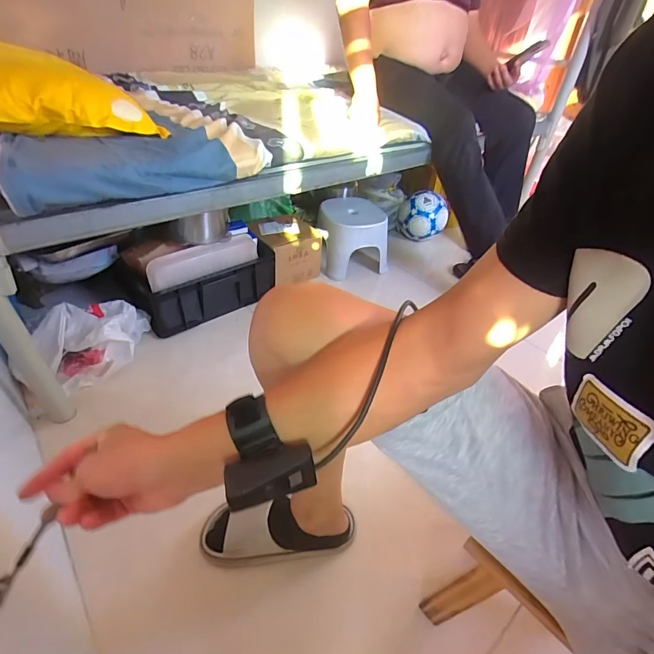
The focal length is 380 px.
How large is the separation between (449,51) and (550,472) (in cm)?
141.2

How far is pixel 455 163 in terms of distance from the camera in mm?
1231

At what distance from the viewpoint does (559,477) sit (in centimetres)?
38.1

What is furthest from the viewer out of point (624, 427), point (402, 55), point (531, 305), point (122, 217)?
point (402, 55)

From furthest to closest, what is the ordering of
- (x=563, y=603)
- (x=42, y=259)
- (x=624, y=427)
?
(x=42, y=259) > (x=563, y=603) > (x=624, y=427)

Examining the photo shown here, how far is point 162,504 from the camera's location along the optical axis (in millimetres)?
330

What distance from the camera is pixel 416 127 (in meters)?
1.171

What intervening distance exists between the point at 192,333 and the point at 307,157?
586 millimetres

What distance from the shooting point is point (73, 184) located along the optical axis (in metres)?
0.639

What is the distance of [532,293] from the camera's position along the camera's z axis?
0.277m

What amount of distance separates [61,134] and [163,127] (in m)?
0.198

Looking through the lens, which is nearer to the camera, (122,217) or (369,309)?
(369,309)

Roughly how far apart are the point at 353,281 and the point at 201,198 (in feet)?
2.320

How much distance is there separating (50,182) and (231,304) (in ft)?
2.019

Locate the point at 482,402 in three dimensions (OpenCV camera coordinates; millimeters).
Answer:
(163, 79, 399)

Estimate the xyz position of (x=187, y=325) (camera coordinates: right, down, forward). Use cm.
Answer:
(-41.2, -0.4, 113.0)

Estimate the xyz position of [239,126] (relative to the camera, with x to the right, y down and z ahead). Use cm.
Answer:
(-21.2, -48.6, 92.4)

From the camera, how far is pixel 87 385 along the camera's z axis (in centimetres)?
93.3

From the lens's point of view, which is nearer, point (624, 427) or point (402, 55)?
point (624, 427)

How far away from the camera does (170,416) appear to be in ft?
3.128

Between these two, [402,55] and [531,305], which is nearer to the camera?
[531,305]

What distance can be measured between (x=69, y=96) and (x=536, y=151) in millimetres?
1700

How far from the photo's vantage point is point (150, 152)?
73.3 cm
